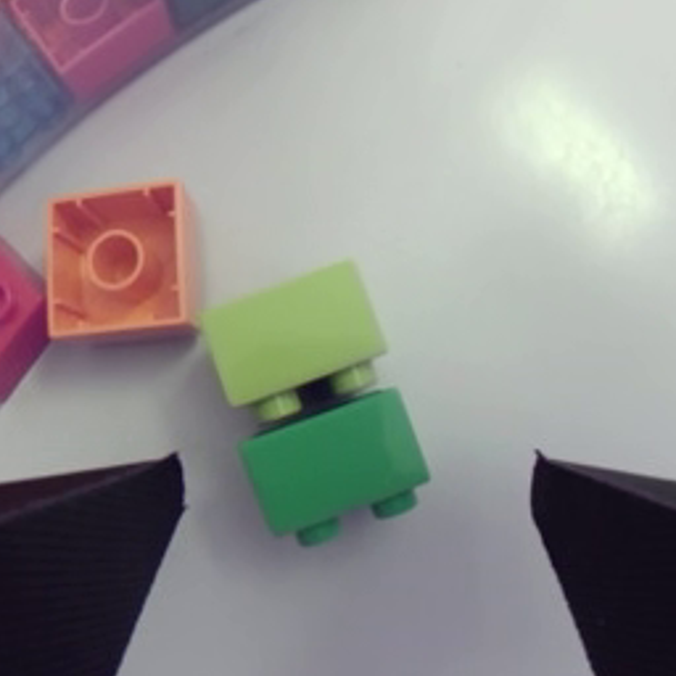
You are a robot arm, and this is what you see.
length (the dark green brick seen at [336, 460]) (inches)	1.2
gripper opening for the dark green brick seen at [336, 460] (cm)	1.9
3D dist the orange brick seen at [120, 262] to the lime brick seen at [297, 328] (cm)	4.7
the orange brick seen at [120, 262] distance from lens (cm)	12.6
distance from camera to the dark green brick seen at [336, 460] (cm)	10.8
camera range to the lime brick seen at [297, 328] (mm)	111
